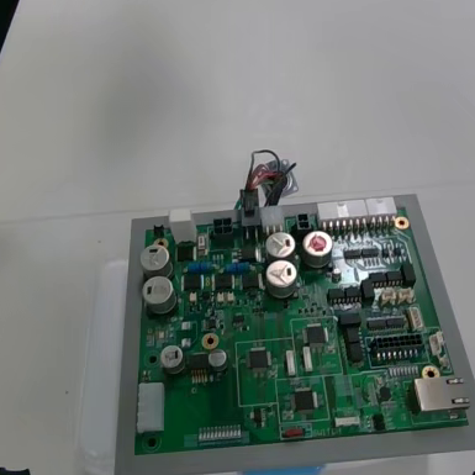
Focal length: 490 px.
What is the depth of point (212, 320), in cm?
28.3
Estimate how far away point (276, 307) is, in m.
0.287
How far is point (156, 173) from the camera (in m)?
0.538
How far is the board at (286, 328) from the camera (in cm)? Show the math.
True size ≈ 17.1 cm
Edges: (140, 340), (437, 317)
Size in the image = √((437 − 140)² + (340 − 317)²) = 298 px
Depth = focal length × true size / size in the image = 490 × 17.1 / 298 = 28.1 cm
